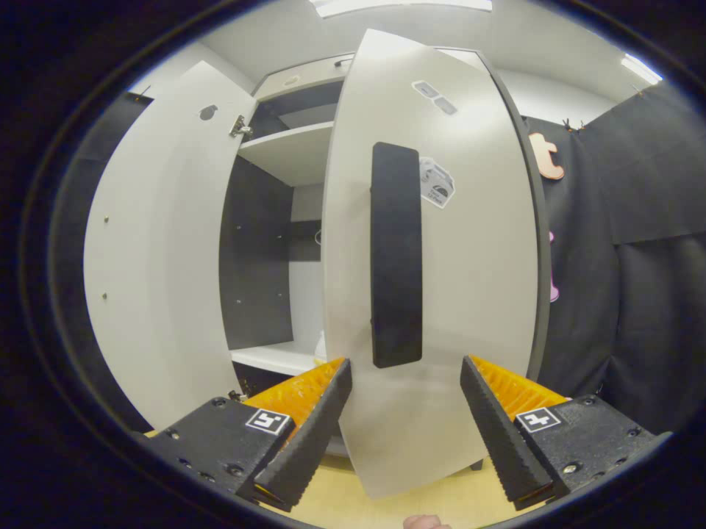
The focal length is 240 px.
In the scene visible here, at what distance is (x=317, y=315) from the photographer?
0.614m

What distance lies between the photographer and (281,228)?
0.594 metres

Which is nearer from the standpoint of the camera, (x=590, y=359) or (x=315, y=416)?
(x=315, y=416)

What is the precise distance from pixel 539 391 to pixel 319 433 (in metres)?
0.109

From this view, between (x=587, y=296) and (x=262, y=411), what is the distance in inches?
42.81

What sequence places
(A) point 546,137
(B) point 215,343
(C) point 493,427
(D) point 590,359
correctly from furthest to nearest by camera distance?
(A) point 546,137 → (D) point 590,359 → (B) point 215,343 → (C) point 493,427

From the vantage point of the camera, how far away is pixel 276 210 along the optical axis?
57.0 cm

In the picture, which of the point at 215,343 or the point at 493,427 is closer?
the point at 493,427

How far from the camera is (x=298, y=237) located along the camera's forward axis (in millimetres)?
639

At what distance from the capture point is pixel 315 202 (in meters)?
0.635

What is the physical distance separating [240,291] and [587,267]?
1.160 meters

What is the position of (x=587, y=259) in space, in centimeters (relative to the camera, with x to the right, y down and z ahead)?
(92.8, -3.1, 58.8)

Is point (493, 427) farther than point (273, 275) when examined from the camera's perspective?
No

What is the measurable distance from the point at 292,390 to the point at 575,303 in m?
1.030

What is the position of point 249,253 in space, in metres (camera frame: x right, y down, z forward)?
(-0.220, -0.026, 0.464)

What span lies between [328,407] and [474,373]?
0.287ft

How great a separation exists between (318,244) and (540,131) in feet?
3.920

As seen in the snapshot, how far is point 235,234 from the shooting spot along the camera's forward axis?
0.416 metres

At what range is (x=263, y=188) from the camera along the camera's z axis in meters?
0.502

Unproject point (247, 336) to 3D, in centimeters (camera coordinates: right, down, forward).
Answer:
(-22.3, 16.0, 42.8)

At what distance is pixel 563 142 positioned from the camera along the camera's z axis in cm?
63.7

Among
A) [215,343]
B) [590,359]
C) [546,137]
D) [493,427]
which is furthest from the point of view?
[546,137]

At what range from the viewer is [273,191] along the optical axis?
542mm
